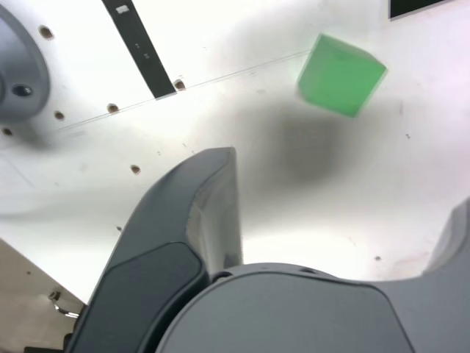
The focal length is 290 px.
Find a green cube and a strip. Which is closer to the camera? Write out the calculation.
Green cube: at (341, 75), depth ≈ 18.9 cm
Strip: at (139, 48), depth ≈ 21.8 cm
Compare the depths: 18.9 < 21.8
Answer: green cube
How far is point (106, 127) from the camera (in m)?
0.262
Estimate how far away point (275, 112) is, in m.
0.250
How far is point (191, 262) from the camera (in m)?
0.069
